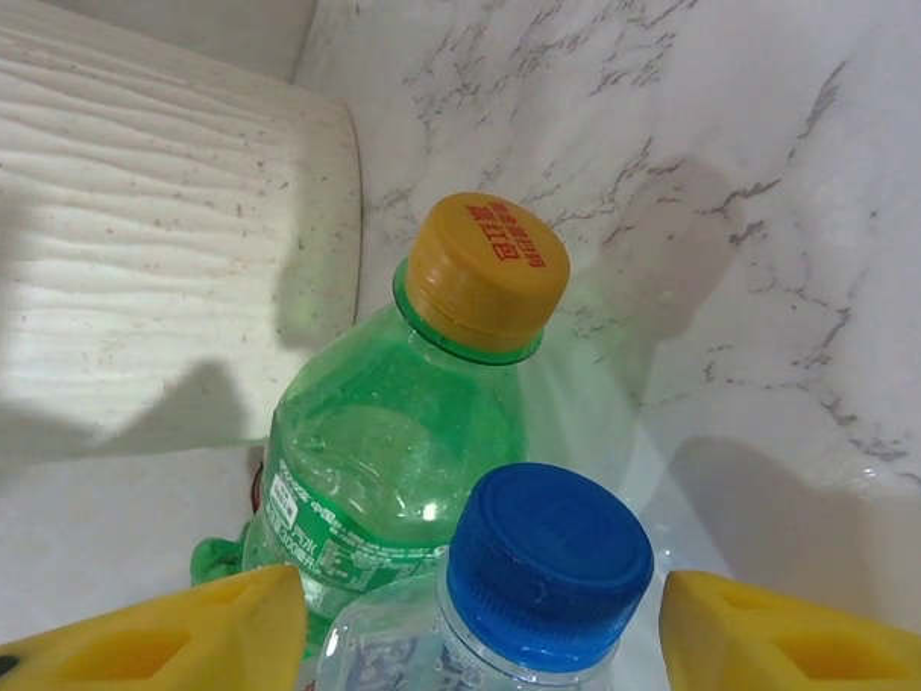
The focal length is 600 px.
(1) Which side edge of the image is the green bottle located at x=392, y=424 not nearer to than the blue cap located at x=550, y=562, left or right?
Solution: Right.
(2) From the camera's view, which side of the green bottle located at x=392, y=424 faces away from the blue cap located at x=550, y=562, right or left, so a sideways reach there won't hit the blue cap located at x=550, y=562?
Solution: Left.
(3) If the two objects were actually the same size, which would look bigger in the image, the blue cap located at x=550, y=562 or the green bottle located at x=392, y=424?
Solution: The blue cap.
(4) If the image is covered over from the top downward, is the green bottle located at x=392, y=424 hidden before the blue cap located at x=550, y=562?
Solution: Yes.
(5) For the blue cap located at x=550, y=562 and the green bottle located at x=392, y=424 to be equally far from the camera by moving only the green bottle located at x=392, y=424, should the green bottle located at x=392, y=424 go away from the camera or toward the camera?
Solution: Toward the camera.
